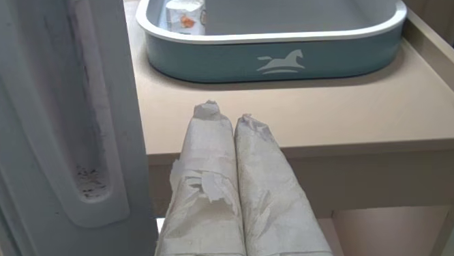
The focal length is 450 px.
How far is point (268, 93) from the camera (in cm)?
52.3
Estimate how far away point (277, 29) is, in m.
0.66
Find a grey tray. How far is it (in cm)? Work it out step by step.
Pixel: (273, 54)
Edges: (139, 24), (407, 10)
Apparent size = sqrt((407 - 139)^2 + (24 - 10)^2) = 268 px
Actual size: about 33.1 cm
Distance from the camera = focal length * actual size / apparent size = 450 * 33.1 / 268 = 55.6 cm
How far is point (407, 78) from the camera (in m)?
0.53
